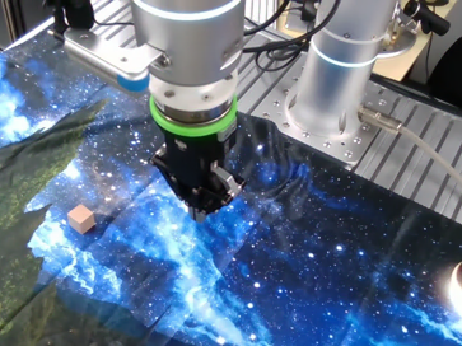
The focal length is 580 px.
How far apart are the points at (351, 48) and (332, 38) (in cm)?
3.7
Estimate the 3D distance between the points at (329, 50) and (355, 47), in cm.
4.8
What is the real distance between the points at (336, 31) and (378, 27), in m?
0.07
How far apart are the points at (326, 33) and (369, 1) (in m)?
0.10
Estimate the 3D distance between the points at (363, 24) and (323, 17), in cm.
7.3
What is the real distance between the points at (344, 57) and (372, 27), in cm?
7.1
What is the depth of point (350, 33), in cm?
96.8
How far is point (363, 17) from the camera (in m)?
0.94
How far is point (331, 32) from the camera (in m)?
0.98
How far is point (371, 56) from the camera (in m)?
1.01
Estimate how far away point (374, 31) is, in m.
0.97
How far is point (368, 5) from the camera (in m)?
0.93
